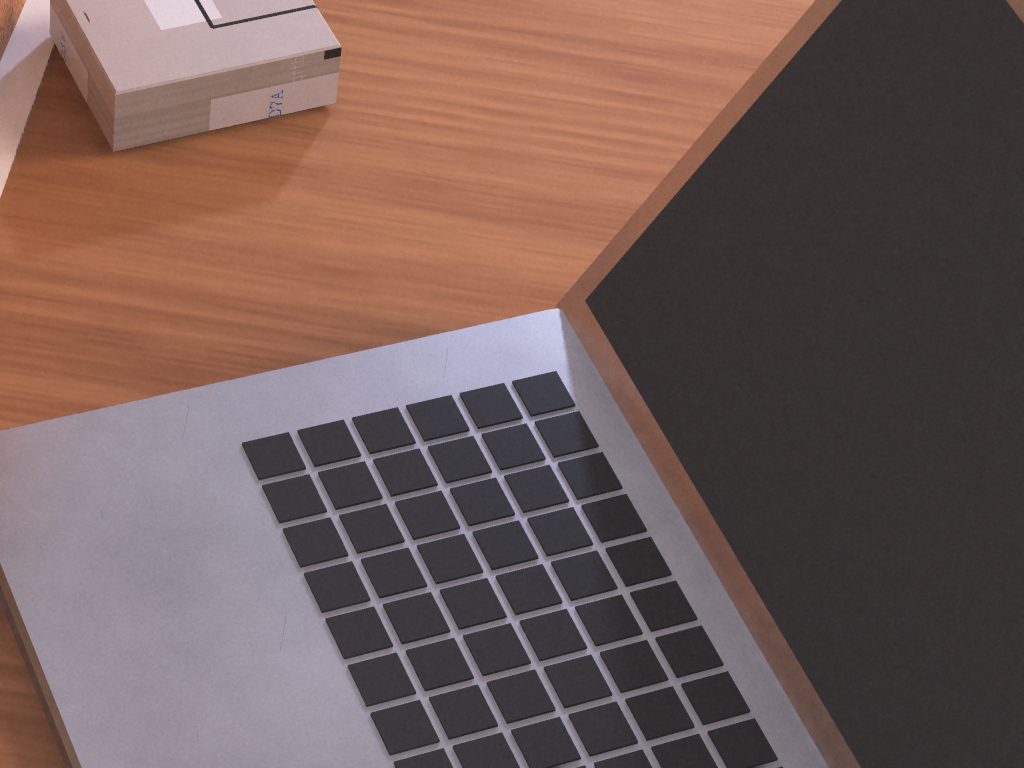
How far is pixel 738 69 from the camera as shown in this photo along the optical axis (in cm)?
119.0

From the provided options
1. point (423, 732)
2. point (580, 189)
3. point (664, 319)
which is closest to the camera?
point (423, 732)

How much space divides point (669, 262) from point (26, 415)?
0.216 metres

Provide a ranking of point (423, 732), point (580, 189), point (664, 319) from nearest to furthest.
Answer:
point (423, 732) → point (664, 319) → point (580, 189)

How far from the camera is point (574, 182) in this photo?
1.136 metres

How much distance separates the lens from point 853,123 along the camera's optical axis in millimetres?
995

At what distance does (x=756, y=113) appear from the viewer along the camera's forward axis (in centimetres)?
102.6

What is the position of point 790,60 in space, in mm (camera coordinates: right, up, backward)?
(90, 104, -1019)

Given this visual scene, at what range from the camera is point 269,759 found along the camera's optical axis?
0.930 metres

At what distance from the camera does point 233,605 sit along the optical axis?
0.968 m

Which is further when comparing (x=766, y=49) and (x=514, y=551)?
(x=766, y=49)

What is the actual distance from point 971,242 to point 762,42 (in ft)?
0.886

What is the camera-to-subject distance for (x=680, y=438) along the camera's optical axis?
102.2 cm

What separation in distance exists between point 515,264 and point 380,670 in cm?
20.0

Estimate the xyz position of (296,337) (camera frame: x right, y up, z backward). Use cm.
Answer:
(-7.3, 1.6, -106.7)

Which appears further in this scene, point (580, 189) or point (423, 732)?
point (580, 189)

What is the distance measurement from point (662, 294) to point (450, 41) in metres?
0.187

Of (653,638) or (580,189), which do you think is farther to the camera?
(580,189)

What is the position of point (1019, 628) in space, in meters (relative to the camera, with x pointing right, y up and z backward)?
(0.146, -0.071, -0.911)

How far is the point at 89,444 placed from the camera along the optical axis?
1006 millimetres

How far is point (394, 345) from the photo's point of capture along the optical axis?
1.053 metres

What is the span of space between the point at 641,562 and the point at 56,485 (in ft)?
0.610

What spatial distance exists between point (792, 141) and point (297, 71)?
205 mm
